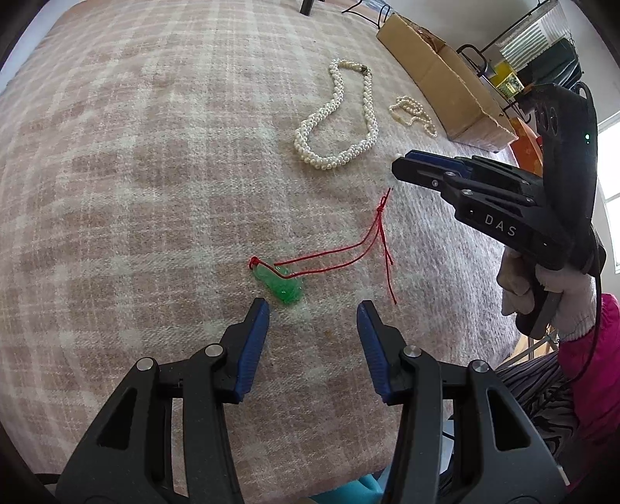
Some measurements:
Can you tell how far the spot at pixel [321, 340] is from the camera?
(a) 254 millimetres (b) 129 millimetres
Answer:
b
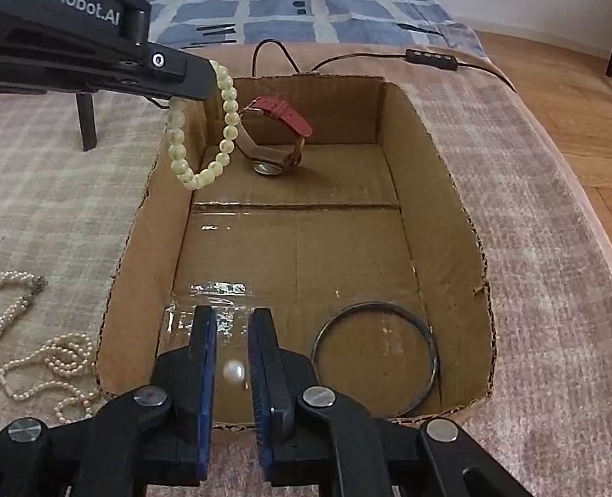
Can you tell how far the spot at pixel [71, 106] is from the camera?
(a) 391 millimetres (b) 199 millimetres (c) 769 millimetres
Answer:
a
